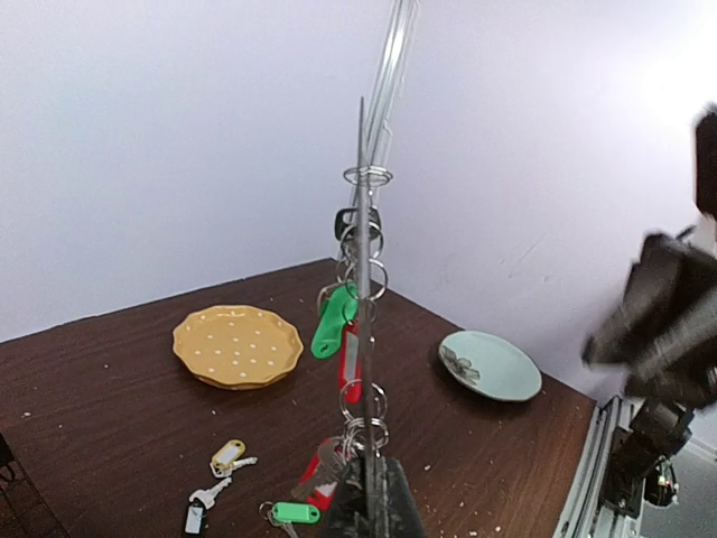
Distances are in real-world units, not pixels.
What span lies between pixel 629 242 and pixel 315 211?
662mm

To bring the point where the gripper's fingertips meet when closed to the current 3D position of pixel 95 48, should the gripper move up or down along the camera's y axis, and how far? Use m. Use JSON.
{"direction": "up", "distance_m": 0.369}

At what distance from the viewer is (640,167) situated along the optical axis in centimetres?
53.2

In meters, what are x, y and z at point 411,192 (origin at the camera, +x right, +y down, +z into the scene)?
(0.097, -0.203, 0.851)

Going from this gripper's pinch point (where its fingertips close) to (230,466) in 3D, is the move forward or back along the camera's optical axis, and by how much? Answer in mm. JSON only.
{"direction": "forward", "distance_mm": 263}

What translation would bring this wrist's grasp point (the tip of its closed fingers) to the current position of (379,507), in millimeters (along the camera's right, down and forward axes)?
(1, -5, -25)

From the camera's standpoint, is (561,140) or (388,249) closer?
(561,140)

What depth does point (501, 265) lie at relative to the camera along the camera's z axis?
0.748 meters

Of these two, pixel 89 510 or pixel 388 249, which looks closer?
pixel 89 510

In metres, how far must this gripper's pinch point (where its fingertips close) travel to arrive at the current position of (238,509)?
0.312

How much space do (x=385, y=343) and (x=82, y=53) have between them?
66.9 cm

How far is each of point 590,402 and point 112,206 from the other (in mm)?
886

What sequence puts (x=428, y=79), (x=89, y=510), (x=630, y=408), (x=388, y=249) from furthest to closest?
(x=388, y=249) > (x=428, y=79) > (x=630, y=408) > (x=89, y=510)

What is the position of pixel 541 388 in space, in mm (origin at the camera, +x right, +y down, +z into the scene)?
(313, 196, 619)

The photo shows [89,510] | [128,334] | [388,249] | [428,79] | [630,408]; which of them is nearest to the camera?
[89,510]

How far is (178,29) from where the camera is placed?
0.433 metres

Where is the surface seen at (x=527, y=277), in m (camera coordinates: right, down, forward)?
(0.318, -0.006, 0.716)

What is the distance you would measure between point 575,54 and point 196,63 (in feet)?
2.189

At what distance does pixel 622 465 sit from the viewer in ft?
1.394

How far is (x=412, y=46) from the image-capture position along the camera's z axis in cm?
75.8

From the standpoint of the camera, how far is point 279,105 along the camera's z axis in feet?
2.123

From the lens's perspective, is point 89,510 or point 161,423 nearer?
point 89,510

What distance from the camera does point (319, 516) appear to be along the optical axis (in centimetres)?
33.2

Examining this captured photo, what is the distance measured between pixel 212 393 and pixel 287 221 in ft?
1.442

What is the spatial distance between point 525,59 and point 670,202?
38.4 centimetres

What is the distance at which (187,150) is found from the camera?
1.791 ft

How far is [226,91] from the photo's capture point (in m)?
0.551
